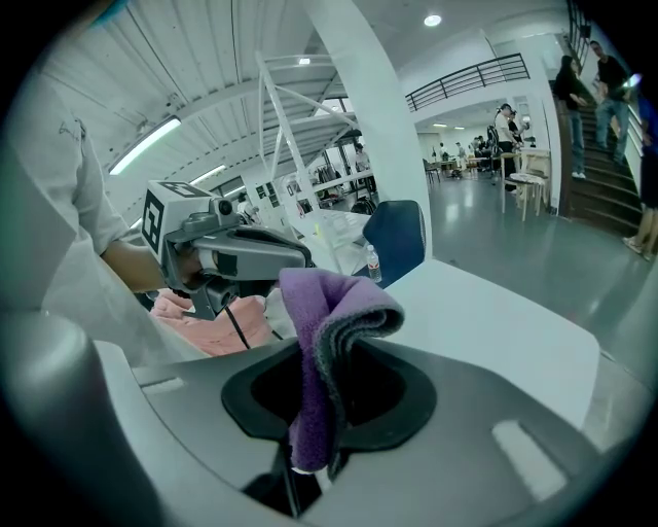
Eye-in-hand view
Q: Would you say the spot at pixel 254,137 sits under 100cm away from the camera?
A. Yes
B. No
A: B
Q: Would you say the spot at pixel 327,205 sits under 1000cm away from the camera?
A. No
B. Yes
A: B
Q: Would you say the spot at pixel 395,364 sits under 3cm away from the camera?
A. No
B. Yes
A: A
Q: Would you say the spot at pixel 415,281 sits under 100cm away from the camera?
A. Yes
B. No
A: A
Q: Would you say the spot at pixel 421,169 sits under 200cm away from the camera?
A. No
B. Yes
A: B
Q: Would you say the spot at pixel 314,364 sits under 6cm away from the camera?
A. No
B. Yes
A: A
